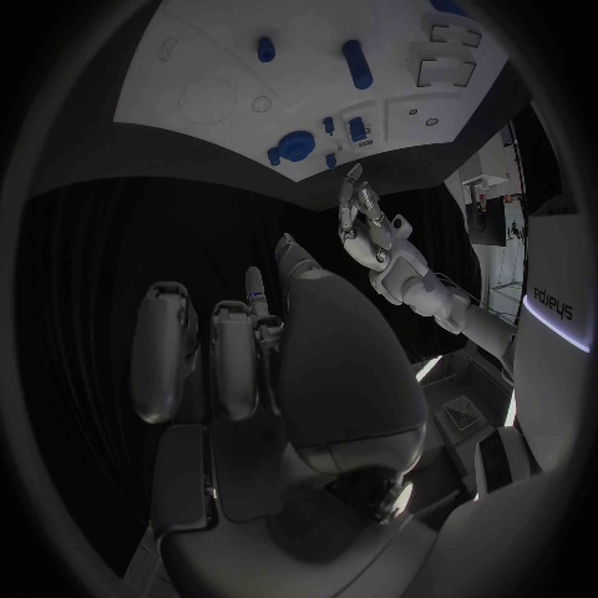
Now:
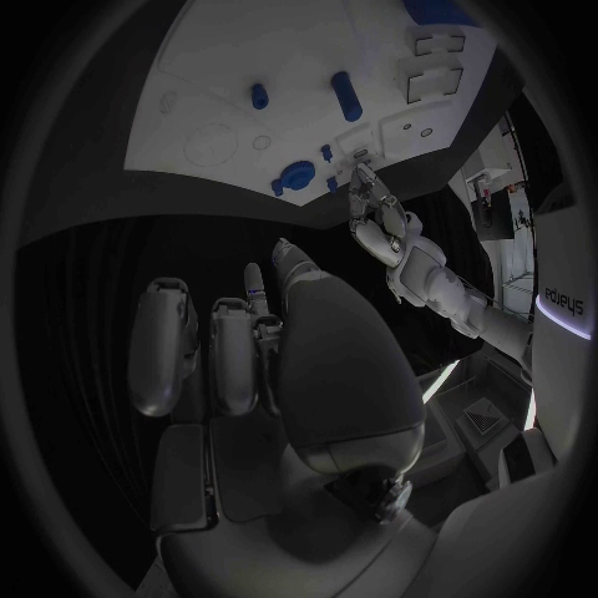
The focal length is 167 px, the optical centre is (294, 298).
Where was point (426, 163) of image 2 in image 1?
[427, 155]
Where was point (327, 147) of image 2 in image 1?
[329, 120]
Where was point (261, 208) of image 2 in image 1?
[254, 179]
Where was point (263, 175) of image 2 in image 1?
[260, 141]
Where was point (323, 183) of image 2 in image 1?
[321, 159]
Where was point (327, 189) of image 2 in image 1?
[325, 166]
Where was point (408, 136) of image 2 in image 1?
[412, 122]
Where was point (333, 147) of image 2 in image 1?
[336, 121]
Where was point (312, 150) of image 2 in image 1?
[313, 120]
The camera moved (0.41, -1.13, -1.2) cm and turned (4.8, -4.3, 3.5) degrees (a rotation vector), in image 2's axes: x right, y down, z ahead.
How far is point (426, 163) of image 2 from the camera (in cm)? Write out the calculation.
In image 1: (427, 155)
Lens distortion: too large to triangulate
Estimated depth ~ 29.2 cm
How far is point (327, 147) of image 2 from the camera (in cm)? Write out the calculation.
In image 1: (329, 120)
Lens distortion: too large to triangulate
Estimated depth ~ 21.7 cm
